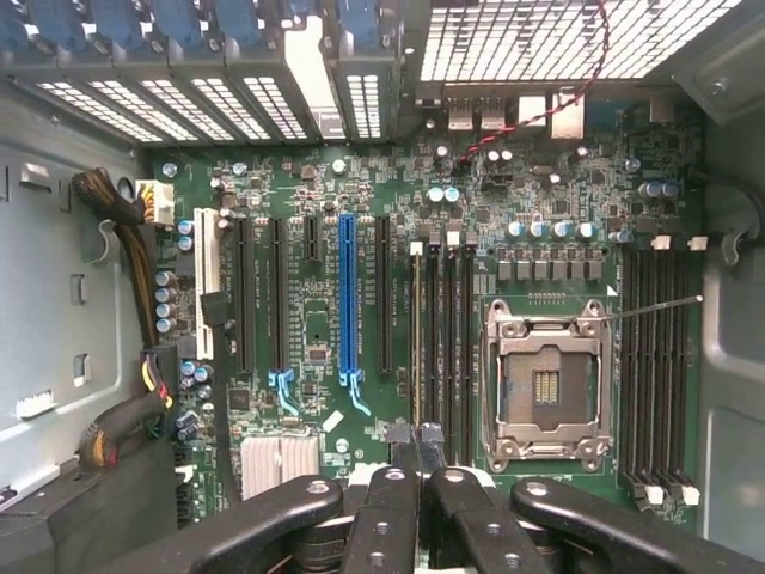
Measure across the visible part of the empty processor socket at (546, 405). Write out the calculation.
Real size ≈ 8.4 cm
Opposite edges: (546, 316), (546, 458)
Apparent size = 458 - 316 = 142 px
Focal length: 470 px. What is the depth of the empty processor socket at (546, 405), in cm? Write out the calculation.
Depth = focal length · real size / apparent size = 470 · 8.4 / 142 = 27.8 cm
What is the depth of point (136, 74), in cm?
17.6
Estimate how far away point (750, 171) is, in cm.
24.2
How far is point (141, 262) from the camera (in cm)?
26.5
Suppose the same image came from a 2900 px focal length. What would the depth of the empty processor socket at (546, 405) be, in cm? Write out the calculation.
Depth = focal length · real size / apparent size = 2900 · 8.4 / 142 = 171.5 cm
